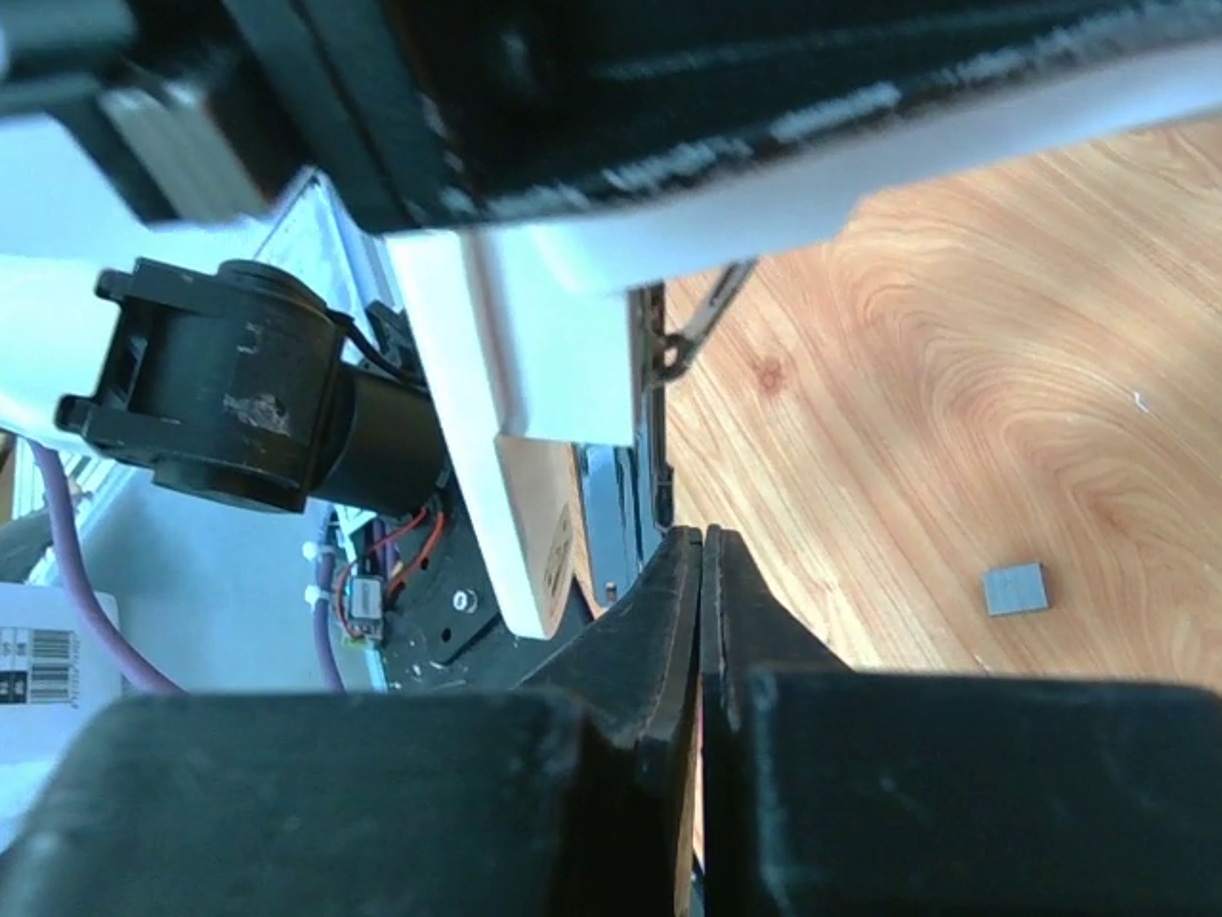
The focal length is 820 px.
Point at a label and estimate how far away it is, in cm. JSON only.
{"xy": [25, 658], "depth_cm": 51.7}
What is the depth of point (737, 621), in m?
0.098
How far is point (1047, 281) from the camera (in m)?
0.255
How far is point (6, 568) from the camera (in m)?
0.599
